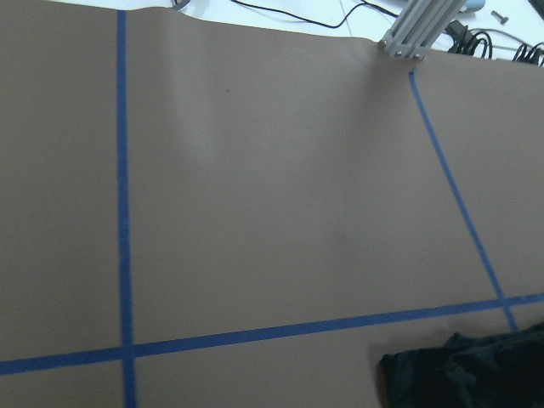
<question>In this image, is the spot at x=376, y=203 over 24 cm away from the camera?</question>
<answer>yep</answer>
<question>In this image, is the spot at x=171, y=205 over 30 cm away from the camera?</question>
<answer>yep</answer>
<question>In this image, is the spot at x=267, y=107 over 94 cm away from the camera?</question>
<answer>nope</answer>
<question>In this image, is the spot at x=332, y=178 over 80 cm away from the camera?</question>
<answer>nope</answer>
<question>In this image, is the spot at x=146, y=231 over 70 cm away from the camera?</question>
<answer>nope</answer>
